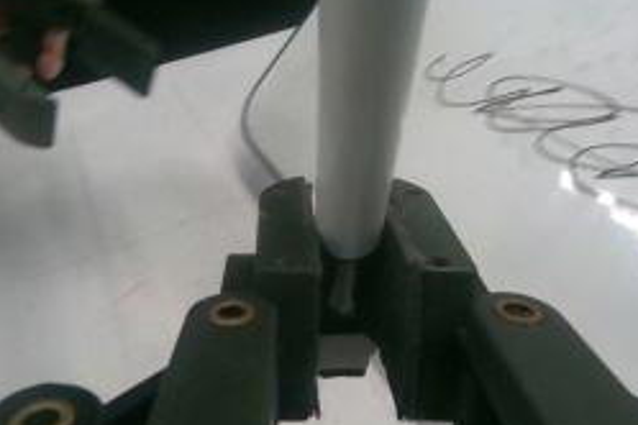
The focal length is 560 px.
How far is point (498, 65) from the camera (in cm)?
23.2
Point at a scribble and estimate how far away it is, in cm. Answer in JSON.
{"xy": [539, 106], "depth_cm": 21.1}
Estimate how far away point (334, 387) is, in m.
0.233
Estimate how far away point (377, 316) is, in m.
0.091
